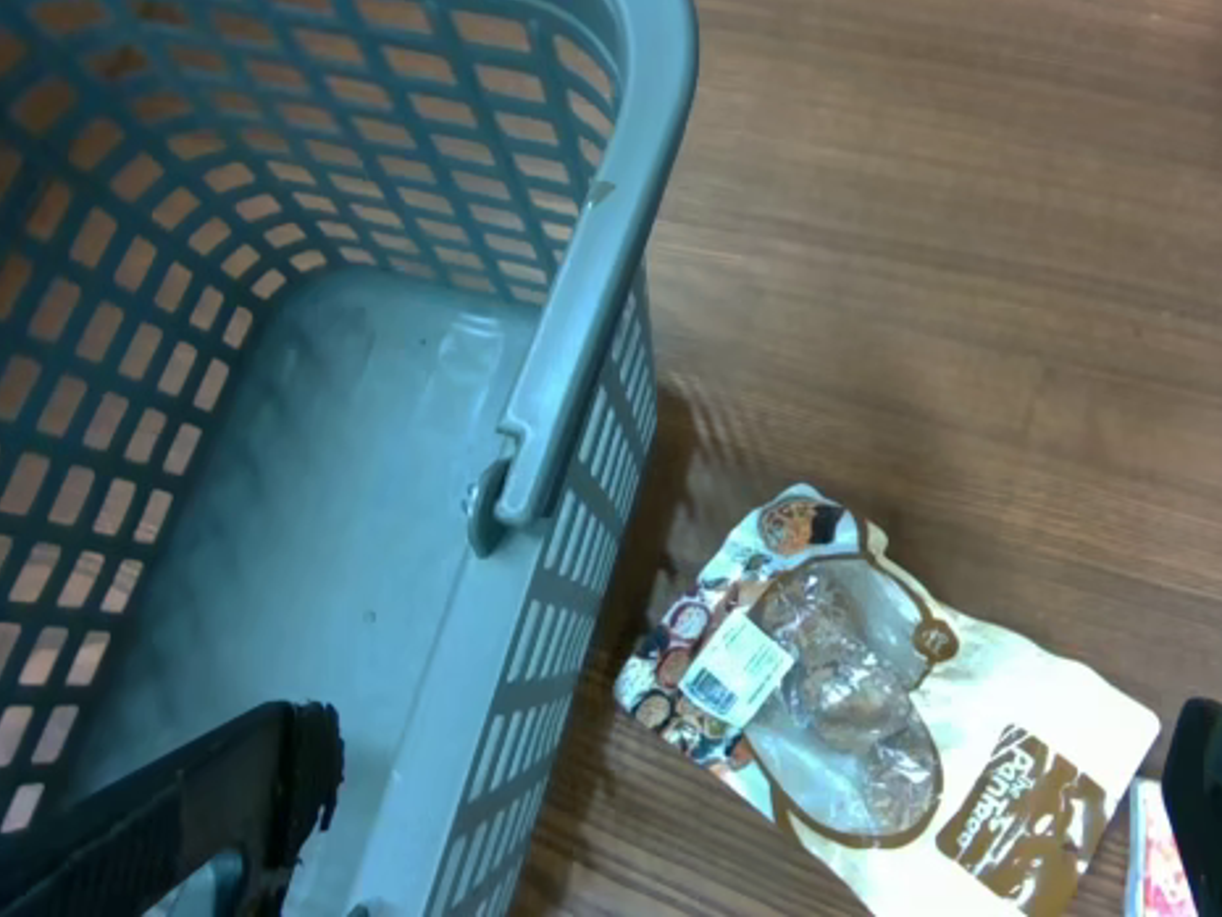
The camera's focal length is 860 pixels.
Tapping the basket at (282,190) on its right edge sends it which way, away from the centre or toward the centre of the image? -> Away from the centre
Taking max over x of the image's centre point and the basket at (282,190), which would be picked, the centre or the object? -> The centre
